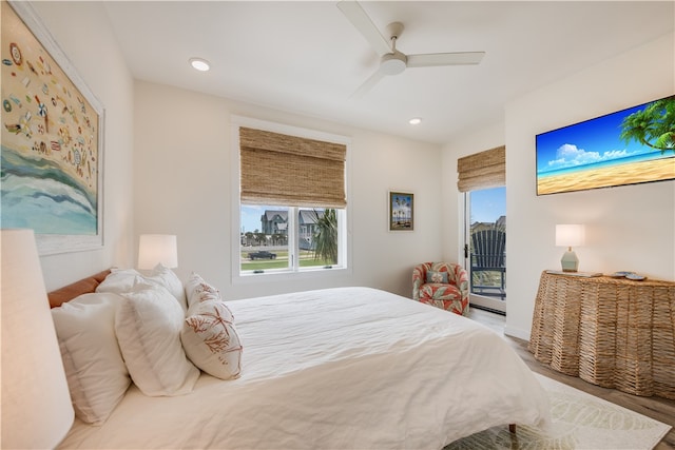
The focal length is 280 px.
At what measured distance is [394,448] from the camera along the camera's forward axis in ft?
4.04

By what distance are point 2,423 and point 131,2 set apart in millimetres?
2503

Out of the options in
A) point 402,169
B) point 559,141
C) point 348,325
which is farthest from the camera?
point 402,169

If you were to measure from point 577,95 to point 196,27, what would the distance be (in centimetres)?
354

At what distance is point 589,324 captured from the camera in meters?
2.41

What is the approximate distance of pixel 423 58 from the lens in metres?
2.11

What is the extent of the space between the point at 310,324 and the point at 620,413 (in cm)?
222

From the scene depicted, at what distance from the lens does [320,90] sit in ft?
10.1

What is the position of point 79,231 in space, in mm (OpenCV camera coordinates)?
(-1363, 33, 1484)

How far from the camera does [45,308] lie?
54cm

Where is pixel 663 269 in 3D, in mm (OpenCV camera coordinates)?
(2670, 362, 2297)

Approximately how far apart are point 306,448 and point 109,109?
2.50 meters

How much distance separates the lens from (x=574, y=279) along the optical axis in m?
2.55

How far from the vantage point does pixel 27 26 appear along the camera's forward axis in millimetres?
1062

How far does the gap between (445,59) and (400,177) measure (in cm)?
247

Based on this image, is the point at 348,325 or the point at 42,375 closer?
the point at 42,375

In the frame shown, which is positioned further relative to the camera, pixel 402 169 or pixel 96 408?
pixel 402 169

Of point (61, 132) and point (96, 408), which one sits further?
point (61, 132)

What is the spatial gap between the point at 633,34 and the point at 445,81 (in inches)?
55.5

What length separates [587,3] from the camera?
1933mm

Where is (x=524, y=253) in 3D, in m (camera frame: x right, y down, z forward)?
(2.20, 0.33, 3.30)

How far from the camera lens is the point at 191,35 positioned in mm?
2221

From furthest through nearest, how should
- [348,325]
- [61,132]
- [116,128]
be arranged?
[116,128], [348,325], [61,132]
